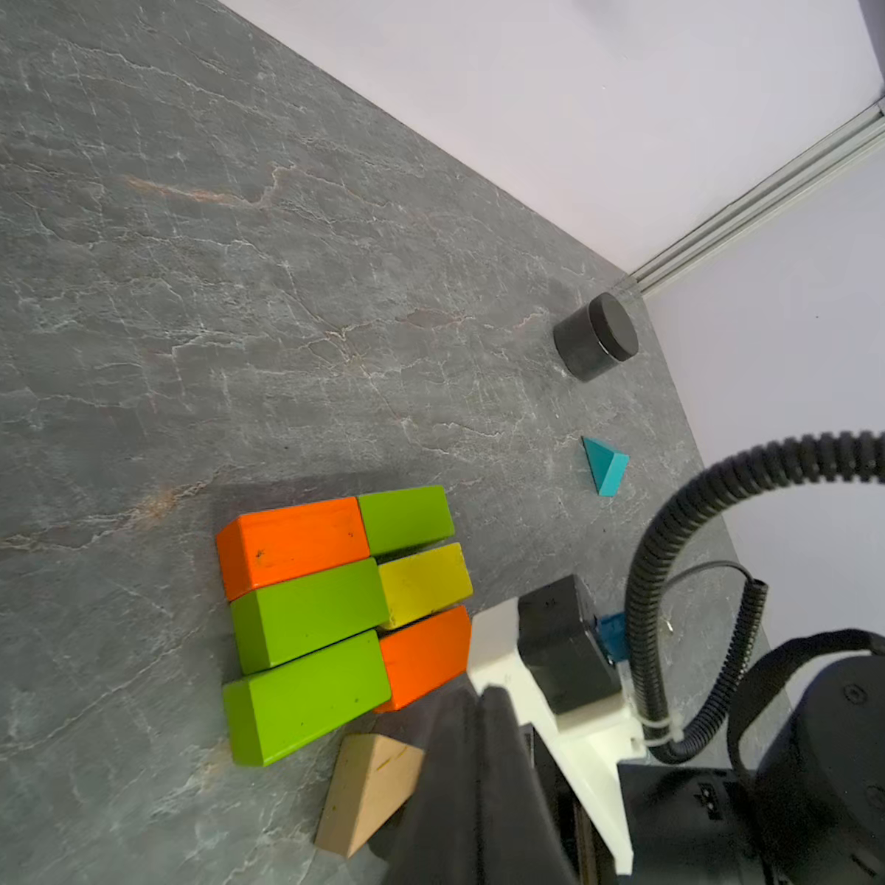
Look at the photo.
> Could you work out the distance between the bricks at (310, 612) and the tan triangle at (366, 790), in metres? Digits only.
0.071
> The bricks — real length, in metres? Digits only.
0.067
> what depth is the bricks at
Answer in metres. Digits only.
0.215
